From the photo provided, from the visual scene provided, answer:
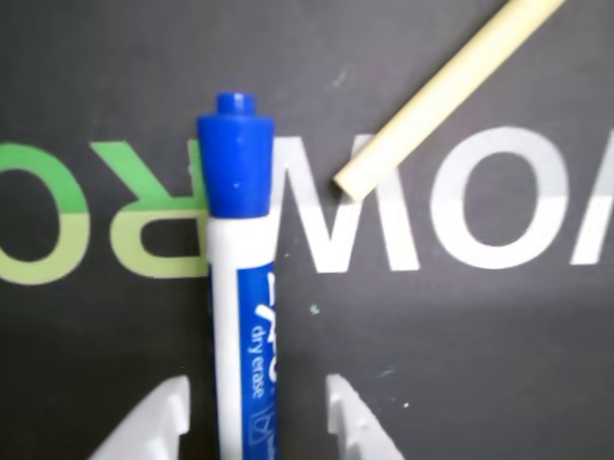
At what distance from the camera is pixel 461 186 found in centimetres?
9.3

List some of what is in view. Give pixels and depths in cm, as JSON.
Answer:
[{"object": "yellow stick", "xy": [442, 91], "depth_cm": 8.0}, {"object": "blue marker", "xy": [243, 287], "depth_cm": 8.0}]

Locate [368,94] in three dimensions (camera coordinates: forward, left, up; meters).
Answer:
(0.088, -0.017, 0.037)

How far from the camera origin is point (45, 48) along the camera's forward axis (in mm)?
85

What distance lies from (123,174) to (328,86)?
0.060 meters

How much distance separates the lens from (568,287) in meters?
0.100

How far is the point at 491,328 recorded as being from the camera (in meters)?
0.102

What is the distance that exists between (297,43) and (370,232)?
0.054m

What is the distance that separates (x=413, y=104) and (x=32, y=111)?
0.327 ft

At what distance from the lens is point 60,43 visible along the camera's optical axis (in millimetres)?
85

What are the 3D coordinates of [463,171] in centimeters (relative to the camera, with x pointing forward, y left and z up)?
(9.2, -4.4, 1.8)

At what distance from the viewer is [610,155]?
9.2 cm

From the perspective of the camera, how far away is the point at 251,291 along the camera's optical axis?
81 millimetres

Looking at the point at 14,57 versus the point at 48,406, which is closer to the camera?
the point at 14,57

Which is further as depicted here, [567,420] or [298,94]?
[567,420]

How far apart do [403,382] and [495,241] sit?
52 millimetres

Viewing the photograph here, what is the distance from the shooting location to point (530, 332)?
0.103 metres
